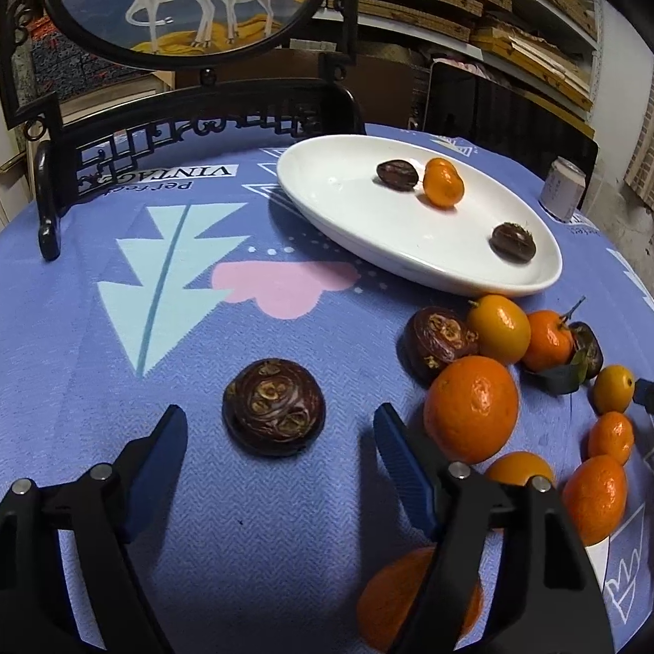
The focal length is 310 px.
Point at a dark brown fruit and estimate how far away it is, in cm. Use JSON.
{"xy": [273, 405], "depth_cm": 11.1}
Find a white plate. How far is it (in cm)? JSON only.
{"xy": [438, 248], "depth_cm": 20.4}
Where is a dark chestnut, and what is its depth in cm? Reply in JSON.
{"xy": [511, 239], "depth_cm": 19.0}
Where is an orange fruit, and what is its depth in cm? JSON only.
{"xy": [472, 403], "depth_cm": 9.5}
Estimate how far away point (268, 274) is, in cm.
18.6
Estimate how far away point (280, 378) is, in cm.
11.6
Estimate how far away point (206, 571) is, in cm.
8.7
